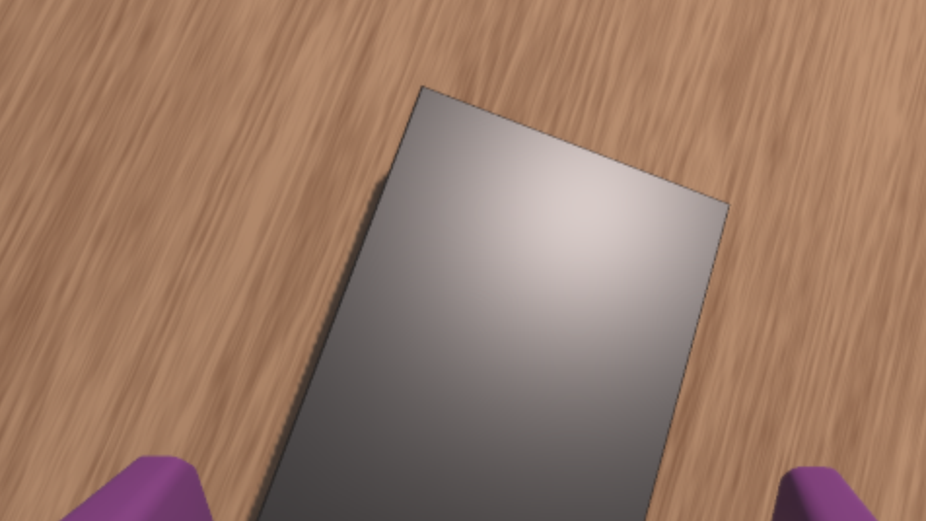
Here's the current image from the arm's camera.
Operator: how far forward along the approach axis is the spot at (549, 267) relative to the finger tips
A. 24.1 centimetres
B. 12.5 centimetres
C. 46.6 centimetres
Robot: B
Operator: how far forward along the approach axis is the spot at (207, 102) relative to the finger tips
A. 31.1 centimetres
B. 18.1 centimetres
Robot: B
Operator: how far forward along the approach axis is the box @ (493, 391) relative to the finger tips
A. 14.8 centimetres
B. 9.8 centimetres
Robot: B
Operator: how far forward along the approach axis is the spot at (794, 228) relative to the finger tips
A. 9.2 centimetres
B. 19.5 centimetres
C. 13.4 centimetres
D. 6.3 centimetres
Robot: B
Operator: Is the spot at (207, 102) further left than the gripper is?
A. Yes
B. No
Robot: A
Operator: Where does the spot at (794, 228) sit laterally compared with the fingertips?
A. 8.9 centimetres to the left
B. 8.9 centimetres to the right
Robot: B
